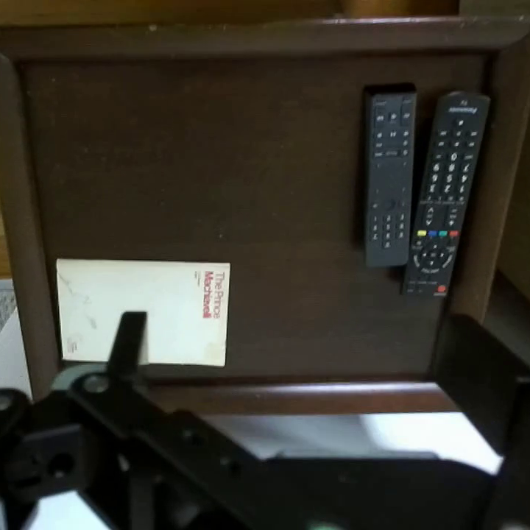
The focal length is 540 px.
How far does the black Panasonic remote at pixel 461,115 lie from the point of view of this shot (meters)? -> It's 0.502 m away.
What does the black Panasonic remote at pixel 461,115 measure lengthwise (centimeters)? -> Around 20.4 cm long.
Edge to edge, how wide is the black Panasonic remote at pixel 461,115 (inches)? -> It's about 1.9 in across.
